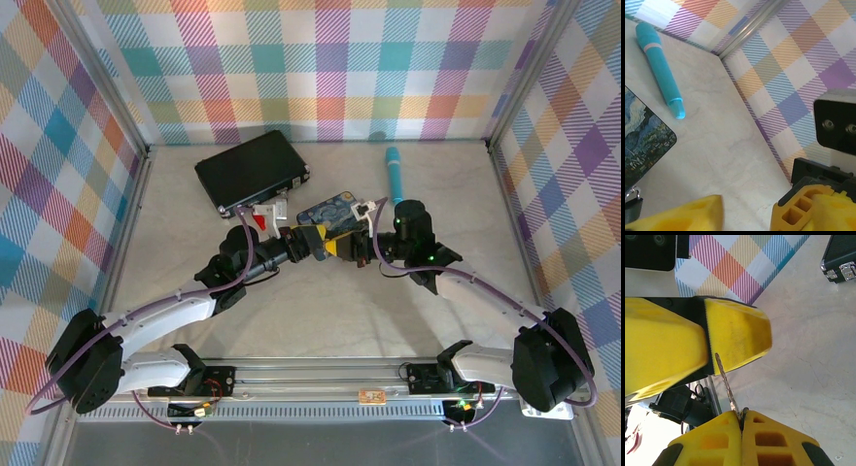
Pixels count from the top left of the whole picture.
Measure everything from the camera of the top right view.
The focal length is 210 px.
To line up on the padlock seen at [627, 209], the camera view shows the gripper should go down.
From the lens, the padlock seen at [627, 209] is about 9.8 inches away.
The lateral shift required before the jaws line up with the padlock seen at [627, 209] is 6.4 inches left.
